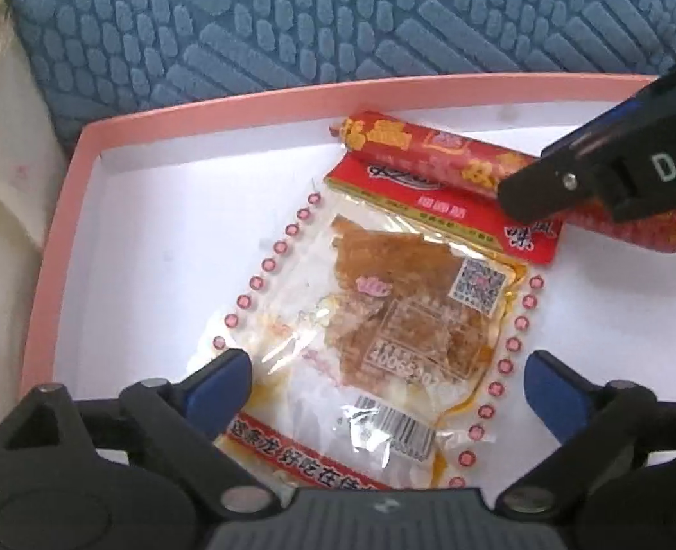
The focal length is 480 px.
Measured from the camera, the spot at x=128, y=266 is 18.3 cm away.
Measured from the camera, the spot at x=171, y=7 is 16.8 cm away.
Measured from the camera, the spot at x=67, y=31 is 16.0 cm away.
Measured from the camera, the spot at x=137, y=295 is 17.6 cm away.
Measured from the camera, the spot at x=571, y=394 is 10.4 cm away.
